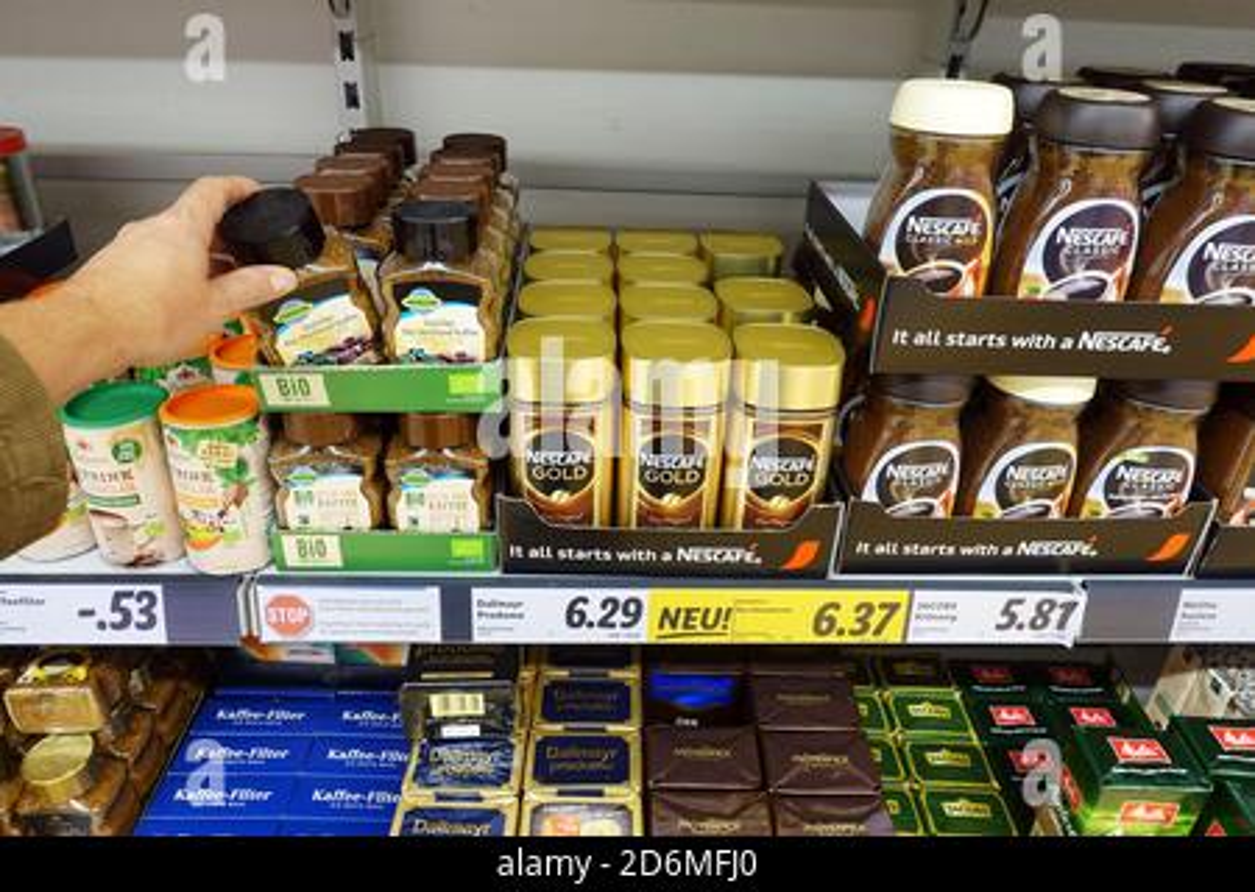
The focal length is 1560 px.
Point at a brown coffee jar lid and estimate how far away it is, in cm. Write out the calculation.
Position in the image: (1100, 118)
Opposite edges: (1038, 112), (1158, 124)
Apparent span = √((1158 − 1038)² + (124 − 112)²) = 121 px
Real span ≈ 7.9 cm
Distance from the camera = focal length × real span / apparent span = 1560 × 7.9 / 121 = 101.9 cm
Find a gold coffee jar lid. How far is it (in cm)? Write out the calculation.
Position in the image: (561, 360)
Opposite edges: (506, 360), (612, 360)
Apparent span = 612 − 506 = 106 px
Real span ≈ 7.2 cm
Distance from the camera = focal length × real span / apparent span = 1560 × 7.2 / 106 = 106.0 cm
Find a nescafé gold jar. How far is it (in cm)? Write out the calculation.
Position in the image: (564, 419)
Opposite edges: (556, 316), (570, 525)
Apparent span = √((570 − 556)² + (525 − 316)²) = 209 px
Real span ≈ 14.5 cm
Distance from the camera = focal length × real span / apparent span = 1560 × 14.5 / 209 = 108.2 cm
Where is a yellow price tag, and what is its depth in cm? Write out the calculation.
Position in the image: (776, 617)
Opposite edges: (651, 614), (904, 617)
Apparent span = √((904 − 651)² + (617 − 614)²) = 253 px
Real span ≈ 18.4 cm
Distance from the camera = focal length × real span / apparent span = 1560 × 18.4 / 253 = 113.5 cm
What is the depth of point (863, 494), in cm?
112.7
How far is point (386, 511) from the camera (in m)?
1.11
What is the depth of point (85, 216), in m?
1.44
